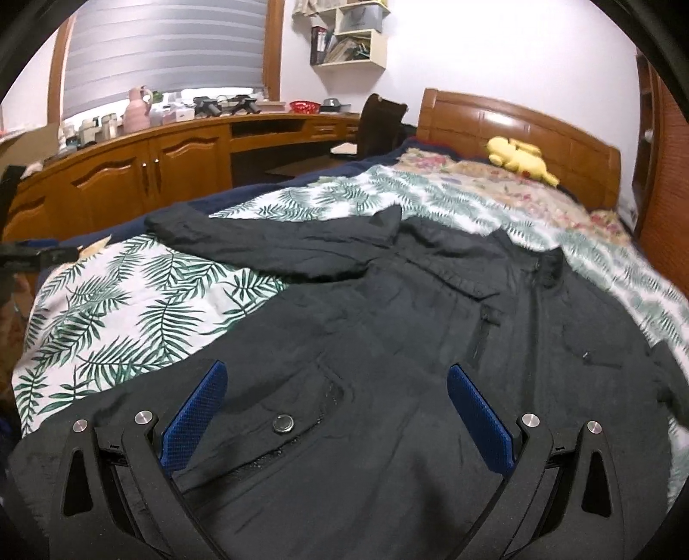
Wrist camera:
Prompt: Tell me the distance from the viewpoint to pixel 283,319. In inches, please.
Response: 10 in

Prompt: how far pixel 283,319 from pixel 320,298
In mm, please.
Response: 47 mm

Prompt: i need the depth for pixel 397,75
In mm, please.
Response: 1490 mm

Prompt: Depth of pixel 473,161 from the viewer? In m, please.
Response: 1.25 m

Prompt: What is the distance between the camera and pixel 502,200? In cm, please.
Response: 85 cm

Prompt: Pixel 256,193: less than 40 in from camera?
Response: yes

